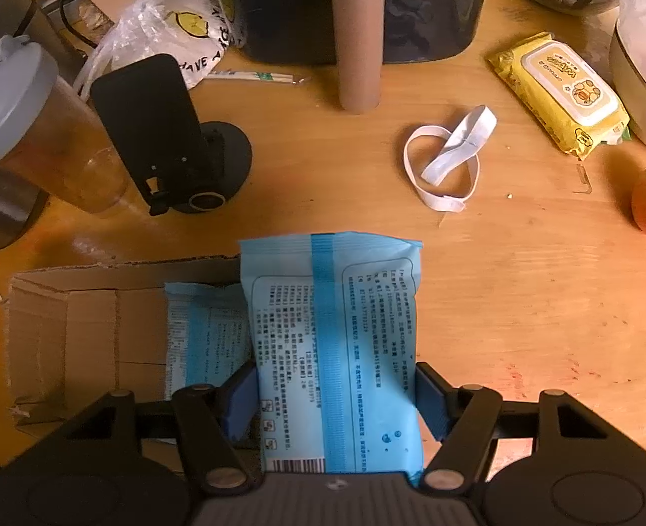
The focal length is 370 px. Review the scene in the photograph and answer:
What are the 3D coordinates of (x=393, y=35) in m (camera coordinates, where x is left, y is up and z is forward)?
(-0.059, 0.196, 0.274)

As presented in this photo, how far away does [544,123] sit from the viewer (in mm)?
287

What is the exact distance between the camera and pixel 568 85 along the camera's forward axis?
260mm

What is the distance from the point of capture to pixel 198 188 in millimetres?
259

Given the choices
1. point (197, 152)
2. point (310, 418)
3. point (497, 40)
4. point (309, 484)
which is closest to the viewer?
point (309, 484)

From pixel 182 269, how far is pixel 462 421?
20.4 cm

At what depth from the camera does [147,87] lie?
19.3cm

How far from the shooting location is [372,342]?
0.431ft

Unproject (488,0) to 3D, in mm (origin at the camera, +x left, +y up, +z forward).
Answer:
(-199, 327, 343)

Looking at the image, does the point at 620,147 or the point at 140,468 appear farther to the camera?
the point at 620,147

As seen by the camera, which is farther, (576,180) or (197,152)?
(576,180)

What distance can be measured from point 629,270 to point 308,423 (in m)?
0.324

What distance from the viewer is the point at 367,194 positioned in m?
0.295

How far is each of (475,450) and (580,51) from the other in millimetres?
486

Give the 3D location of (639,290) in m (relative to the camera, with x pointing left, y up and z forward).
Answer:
(-0.296, -0.021, 0.256)

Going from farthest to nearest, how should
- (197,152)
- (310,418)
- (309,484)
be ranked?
(197,152) → (310,418) → (309,484)

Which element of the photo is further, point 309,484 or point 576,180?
point 576,180

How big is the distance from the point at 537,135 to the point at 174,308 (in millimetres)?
350

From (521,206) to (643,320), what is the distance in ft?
0.549

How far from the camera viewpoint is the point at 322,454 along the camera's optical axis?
0.408 ft

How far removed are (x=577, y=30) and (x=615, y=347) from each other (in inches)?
15.51

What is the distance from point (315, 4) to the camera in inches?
9.61

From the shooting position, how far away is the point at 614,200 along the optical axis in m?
0.276
